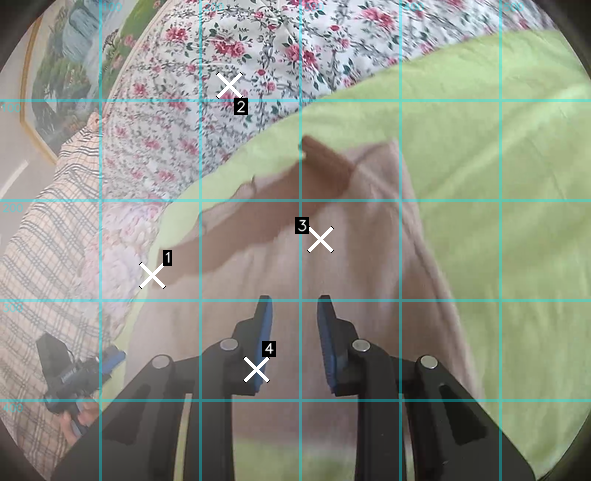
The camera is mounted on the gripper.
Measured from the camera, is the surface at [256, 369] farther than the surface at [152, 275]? no
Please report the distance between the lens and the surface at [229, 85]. 309 mm
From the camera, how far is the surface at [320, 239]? 195 mm
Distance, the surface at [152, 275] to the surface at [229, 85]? 451 mm
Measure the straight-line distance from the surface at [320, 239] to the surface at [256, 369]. 142 mm
